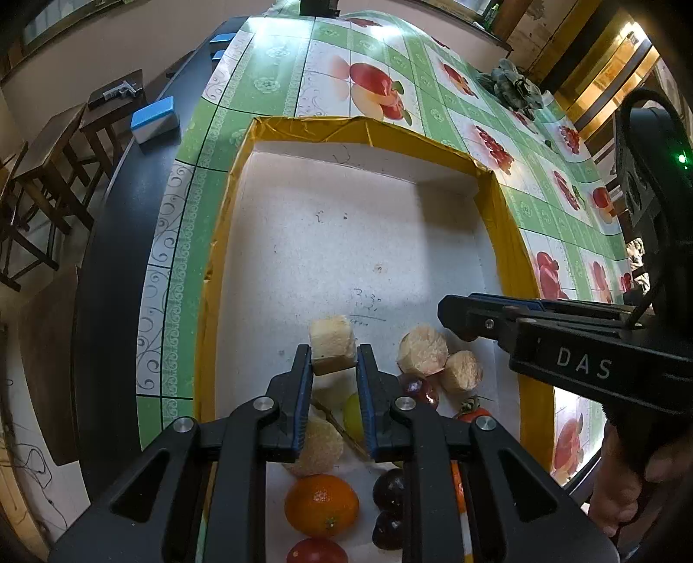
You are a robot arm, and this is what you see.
The distance from the camera to pixel (276, 79) is 0.18 metres.
The depth of pixel (416, 159) is 0.17 metres.
By my estimate, pixel (209, 199) is 0.14 metres from the camera.
The camera sees pixel (449, 103) at a depth of 0.29 metres.
The straight-line distance between pixel (202, 104) and pixel (449, 103) is 0.32 metres.
The estimated distance from pixel (276, 79) to pixel (416, 159) is 0.14 metres.
